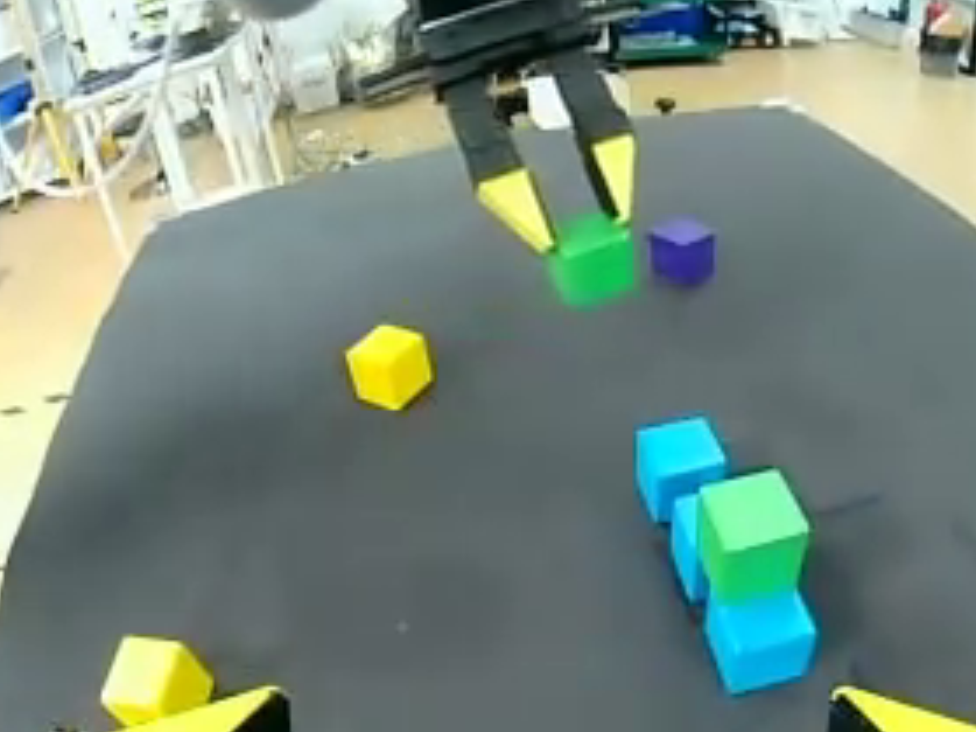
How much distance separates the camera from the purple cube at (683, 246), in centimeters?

Roughly 43.7 cm.

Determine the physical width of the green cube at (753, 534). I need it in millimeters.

Roughly 35 mm.

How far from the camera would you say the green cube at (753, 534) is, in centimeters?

Roughly 22.8 cm.

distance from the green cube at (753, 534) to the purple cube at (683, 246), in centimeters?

Roughly 25.6 cm.

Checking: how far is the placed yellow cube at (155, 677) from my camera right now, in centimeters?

Roughly 22.6 cm.

